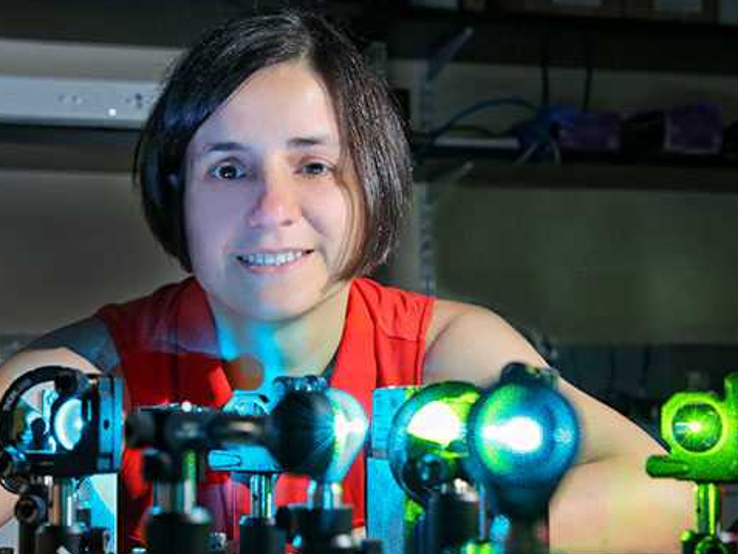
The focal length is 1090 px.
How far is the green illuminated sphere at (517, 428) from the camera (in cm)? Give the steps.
Endpoints: (467, 435), (581, 434)
True span ~ 6.4 cm
Span in pixels = sqrt((581 - 467)**2 + (435 - 434)**2) = 114 px
Distance from the camera = focal length * true span / span in pixels = 1090 * 6.4 / 114 = 61.2 cm
